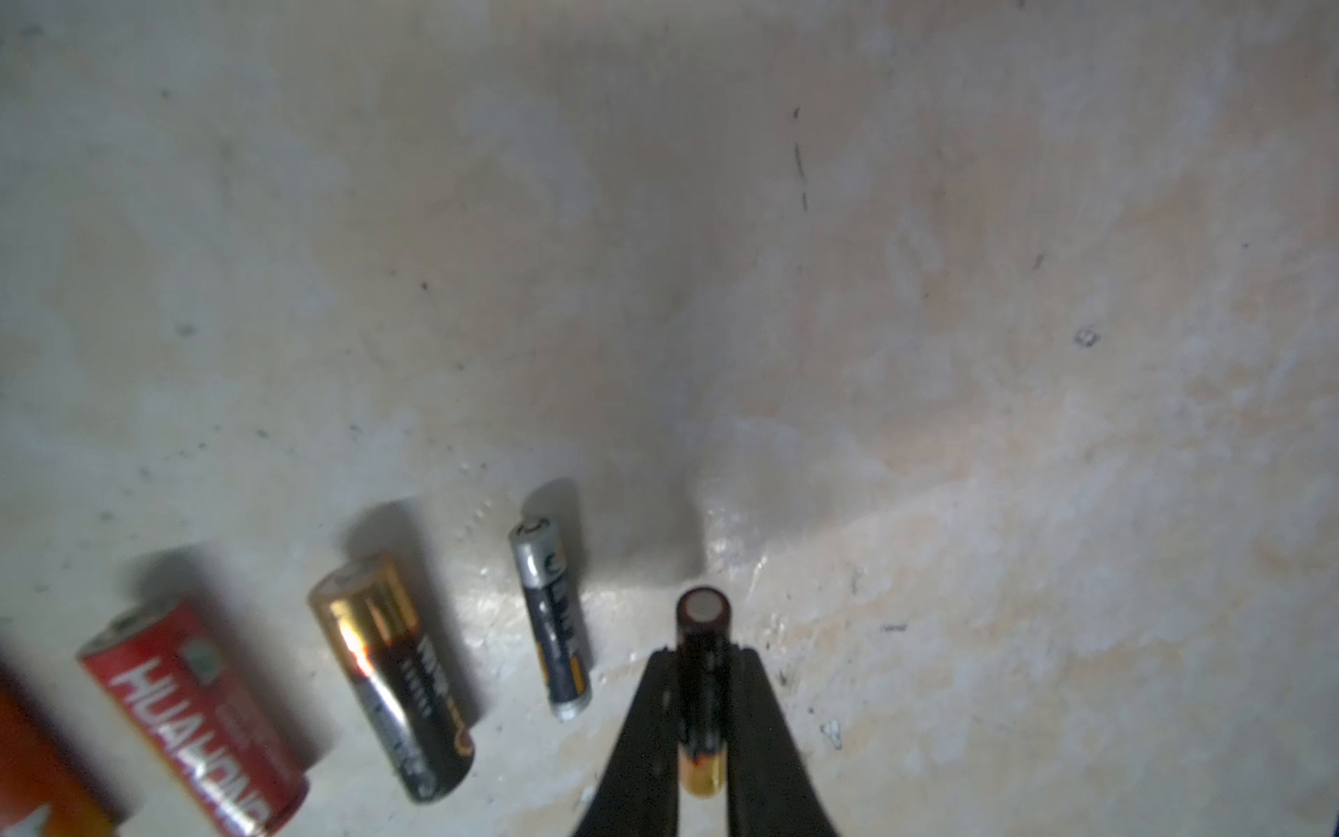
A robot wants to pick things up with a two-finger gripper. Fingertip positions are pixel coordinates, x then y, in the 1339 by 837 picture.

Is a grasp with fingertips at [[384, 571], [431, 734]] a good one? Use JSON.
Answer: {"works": false, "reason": "too_narrow"}

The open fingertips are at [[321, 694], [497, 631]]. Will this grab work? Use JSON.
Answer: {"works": true}

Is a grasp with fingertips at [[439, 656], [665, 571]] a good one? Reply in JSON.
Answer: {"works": false, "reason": "blocked"}

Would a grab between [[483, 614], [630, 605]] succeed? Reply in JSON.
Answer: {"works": true}

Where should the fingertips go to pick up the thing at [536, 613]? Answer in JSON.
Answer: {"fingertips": [[478, 630], [626, 591]]}

